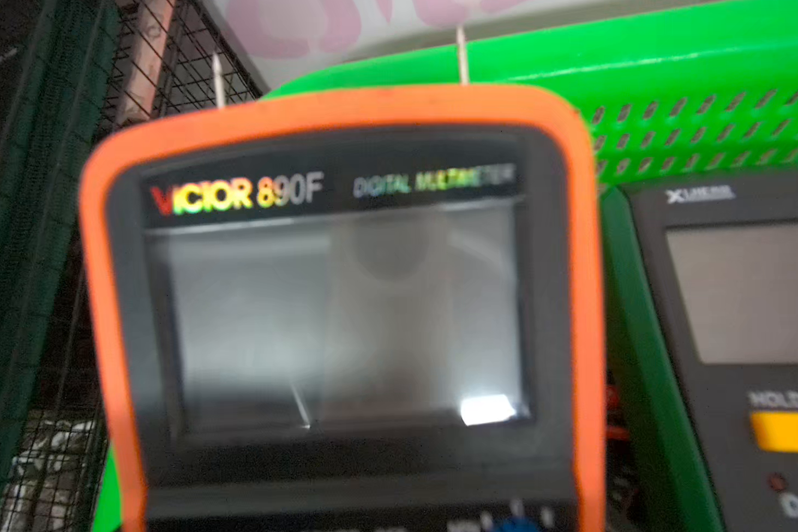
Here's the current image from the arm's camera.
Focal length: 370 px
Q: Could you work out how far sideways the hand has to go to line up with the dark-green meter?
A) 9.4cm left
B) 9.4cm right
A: B
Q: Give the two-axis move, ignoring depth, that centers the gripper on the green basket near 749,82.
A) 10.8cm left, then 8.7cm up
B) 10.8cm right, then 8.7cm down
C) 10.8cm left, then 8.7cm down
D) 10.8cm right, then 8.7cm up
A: D
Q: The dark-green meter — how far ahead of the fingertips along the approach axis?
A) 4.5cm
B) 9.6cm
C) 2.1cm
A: C
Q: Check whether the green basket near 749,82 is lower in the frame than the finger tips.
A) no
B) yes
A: A
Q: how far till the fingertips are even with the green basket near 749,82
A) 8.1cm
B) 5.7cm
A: B
